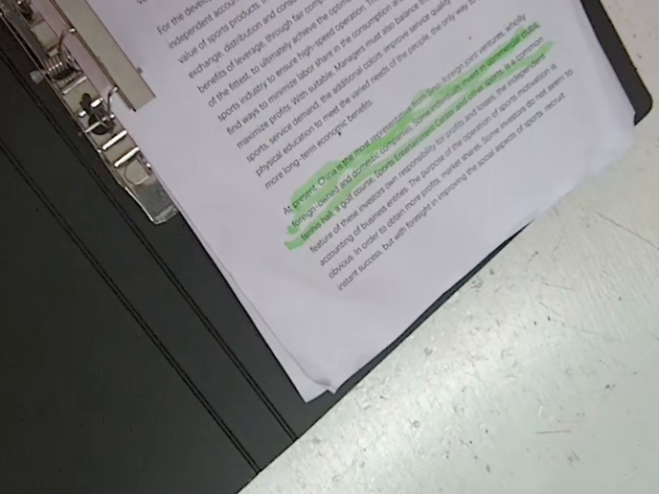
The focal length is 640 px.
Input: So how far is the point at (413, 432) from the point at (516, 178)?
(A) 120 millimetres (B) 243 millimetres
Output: A
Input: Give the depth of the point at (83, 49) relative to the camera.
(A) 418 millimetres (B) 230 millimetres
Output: B
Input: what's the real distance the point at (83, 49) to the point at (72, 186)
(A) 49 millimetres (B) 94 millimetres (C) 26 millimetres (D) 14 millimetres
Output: A
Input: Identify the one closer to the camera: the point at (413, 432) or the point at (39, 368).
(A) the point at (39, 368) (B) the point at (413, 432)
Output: A
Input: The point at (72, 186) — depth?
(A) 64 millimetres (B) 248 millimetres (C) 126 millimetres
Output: B
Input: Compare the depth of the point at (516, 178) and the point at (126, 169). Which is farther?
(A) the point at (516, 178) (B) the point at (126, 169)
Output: A
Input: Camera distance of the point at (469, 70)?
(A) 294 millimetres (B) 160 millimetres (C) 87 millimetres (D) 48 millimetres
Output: A
